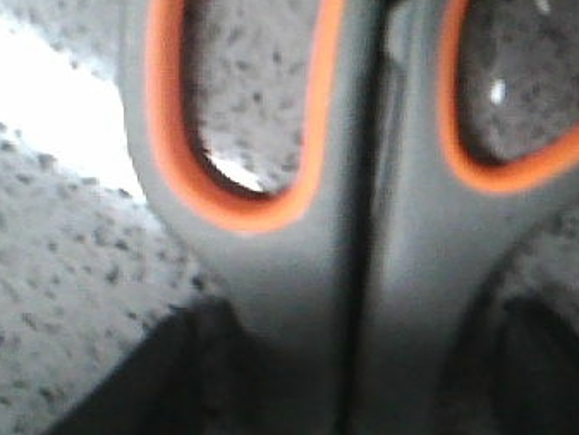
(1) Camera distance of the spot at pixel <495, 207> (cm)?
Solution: ~11.0 cm.
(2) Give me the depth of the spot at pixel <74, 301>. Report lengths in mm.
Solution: ~129 mm.
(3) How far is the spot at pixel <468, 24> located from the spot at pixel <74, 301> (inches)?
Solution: ~2.8 in.
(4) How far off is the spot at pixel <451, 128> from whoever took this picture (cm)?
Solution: ~10.9 cm.
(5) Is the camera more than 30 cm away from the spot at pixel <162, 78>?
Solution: No.
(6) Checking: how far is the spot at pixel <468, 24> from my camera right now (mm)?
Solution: ~116 mm.
